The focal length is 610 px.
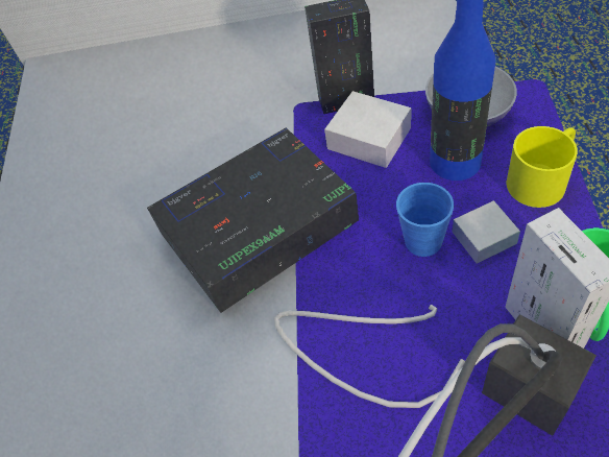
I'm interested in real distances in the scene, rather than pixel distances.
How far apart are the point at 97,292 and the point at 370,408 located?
396 mm

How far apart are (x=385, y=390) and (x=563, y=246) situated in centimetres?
26.1

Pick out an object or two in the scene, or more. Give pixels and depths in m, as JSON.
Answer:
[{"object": "box", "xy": [485, 232], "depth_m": 0.767}, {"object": "cup", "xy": [424, 211], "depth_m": 0.797}, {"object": "mug", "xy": [542, 154], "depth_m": 0.840}]

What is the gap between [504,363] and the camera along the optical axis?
601 millimetres

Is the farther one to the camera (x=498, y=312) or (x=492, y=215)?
(x=492, y=215)

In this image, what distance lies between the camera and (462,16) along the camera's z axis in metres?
0.677

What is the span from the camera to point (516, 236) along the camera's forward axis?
768 millimetres

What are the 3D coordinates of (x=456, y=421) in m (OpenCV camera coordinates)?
(0.168, 0.213, 0.659)

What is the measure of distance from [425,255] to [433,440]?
0.790ft

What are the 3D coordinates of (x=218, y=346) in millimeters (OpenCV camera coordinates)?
(-105, 145, 757)

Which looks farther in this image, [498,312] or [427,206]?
[427,206]

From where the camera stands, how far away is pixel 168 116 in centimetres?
102.6

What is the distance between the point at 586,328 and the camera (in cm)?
62.1

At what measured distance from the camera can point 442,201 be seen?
0.766m

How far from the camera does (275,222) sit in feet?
2.565

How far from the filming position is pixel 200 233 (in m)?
0.788

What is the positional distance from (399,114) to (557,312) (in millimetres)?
403
